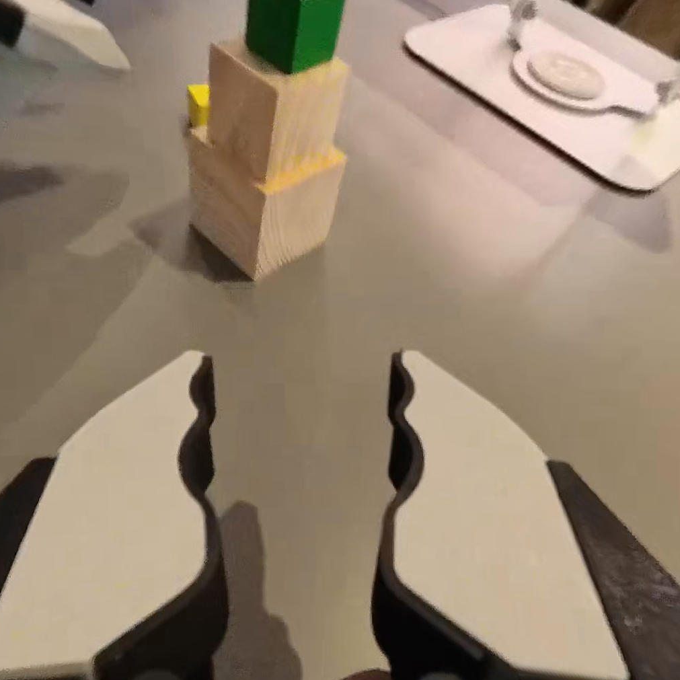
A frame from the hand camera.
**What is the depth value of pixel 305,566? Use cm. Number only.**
18.4

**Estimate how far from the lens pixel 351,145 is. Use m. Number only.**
0.357

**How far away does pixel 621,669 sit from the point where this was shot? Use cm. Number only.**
6.0

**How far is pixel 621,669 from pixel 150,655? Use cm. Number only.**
5.5

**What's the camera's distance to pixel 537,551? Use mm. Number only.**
75

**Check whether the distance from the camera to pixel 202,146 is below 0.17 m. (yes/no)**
No

